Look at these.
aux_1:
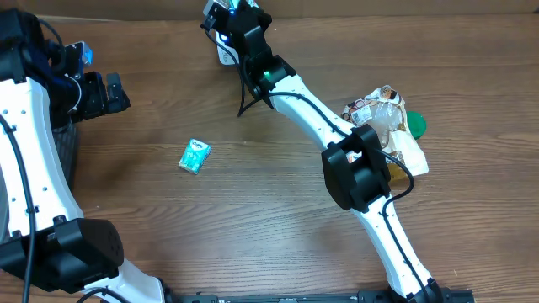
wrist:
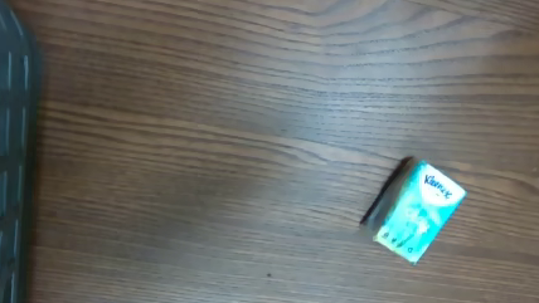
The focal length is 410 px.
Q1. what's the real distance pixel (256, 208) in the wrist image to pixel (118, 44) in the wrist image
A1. Approximately 15.8 cm.

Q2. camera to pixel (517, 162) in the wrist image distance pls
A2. Approximately 33.9 cm.

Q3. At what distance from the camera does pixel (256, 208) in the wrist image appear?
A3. Approximately 33.5 cm.

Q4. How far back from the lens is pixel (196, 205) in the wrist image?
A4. Approximately 33.3 cm.

